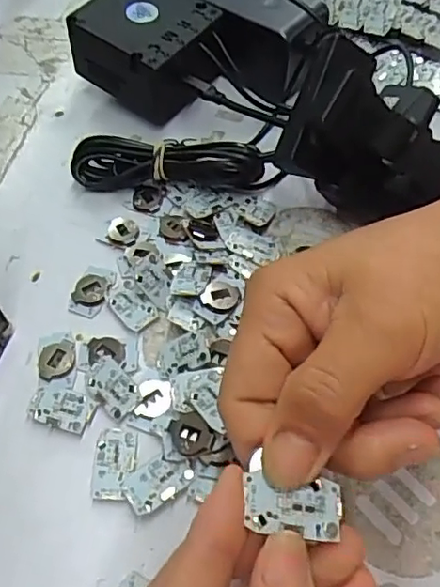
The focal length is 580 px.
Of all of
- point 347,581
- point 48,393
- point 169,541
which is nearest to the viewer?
point 347,581

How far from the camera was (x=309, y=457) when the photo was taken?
0.591ft

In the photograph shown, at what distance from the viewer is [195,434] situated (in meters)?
0.26

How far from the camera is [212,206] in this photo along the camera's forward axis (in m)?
0.33

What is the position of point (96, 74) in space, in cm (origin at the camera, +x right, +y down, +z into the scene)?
(-8.2, -14.4, 36.5)

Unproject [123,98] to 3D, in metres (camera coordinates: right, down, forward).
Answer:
(-0.064, -0.131, 0.372)

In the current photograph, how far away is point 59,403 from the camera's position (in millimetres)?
272

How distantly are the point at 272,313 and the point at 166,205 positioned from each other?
0.16 meters

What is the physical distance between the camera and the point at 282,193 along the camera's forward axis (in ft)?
1.13

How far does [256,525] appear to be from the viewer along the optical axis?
176 millimetres

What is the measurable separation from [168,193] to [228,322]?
96 mm

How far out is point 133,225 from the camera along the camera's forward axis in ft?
1.08

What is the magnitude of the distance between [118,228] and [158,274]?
0.148 ft

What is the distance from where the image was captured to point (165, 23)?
34.7 centimetres

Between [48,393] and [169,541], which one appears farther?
[48,393]

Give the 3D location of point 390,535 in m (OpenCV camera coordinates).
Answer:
(0.068, 0.097, 0.247)

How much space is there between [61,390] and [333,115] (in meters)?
0.18

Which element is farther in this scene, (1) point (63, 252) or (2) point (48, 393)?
(1) point (63, 252)

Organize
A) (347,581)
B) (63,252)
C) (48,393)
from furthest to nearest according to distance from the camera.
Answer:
(63,252)
(48,393)
(347,581)

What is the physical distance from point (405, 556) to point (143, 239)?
195 mm

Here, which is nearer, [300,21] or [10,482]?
[10,482]

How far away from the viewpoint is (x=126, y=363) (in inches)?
11.22

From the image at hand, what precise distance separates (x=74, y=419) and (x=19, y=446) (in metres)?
0.03
